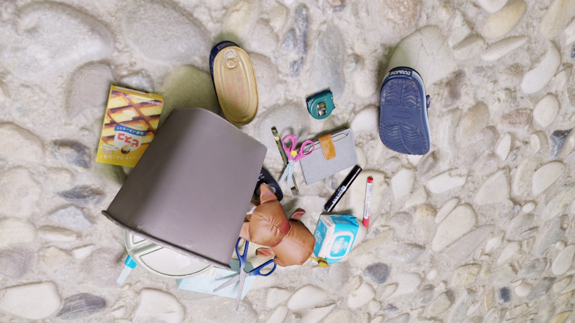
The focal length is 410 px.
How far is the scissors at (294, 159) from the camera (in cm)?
87.0
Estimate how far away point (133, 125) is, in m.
0.71
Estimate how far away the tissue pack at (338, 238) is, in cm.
101.6
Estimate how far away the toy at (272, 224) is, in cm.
89.5
